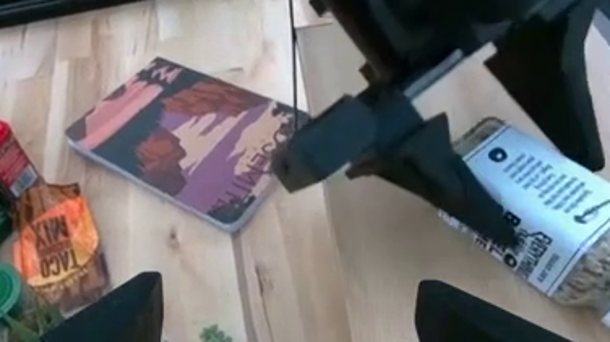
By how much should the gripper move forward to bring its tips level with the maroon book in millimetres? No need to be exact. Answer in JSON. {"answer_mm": 423}
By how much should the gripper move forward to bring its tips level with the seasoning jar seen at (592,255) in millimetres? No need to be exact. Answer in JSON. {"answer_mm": 96}
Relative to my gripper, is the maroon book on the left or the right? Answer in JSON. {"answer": "left"}
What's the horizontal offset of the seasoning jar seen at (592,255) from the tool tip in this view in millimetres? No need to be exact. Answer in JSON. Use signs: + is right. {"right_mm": 131}
